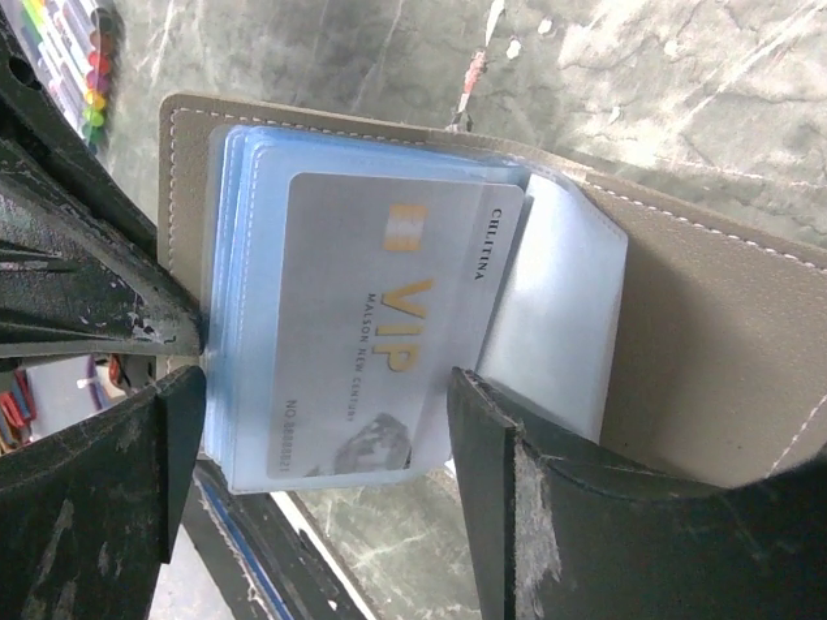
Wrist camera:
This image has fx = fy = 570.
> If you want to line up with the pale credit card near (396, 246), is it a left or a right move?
Hmm, right.
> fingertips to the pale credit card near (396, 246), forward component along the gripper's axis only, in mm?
7 mm.
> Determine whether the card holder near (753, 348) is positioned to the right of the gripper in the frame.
yes
